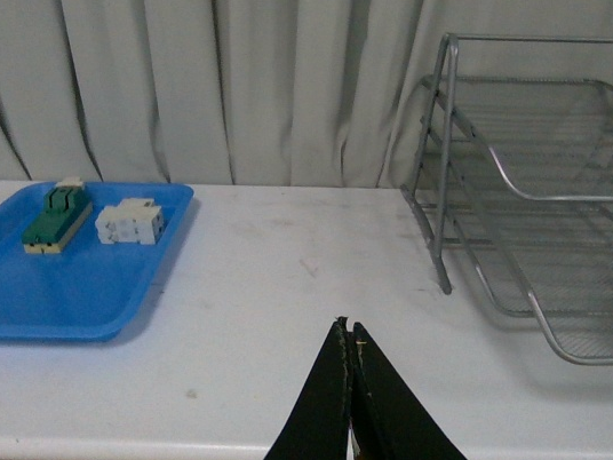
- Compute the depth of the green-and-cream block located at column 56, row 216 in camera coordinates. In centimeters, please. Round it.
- It's 60 centimeters away.
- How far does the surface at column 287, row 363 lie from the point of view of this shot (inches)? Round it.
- Roughly 17 inches.
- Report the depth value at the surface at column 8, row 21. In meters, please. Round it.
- That's 0.60 meters.
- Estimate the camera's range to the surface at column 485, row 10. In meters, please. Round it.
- Its depth is about 0.60 meters.
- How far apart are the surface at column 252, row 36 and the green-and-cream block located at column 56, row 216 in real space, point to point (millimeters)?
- Roughly 359 millimeters in a straight line.
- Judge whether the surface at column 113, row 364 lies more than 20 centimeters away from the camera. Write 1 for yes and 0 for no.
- 1
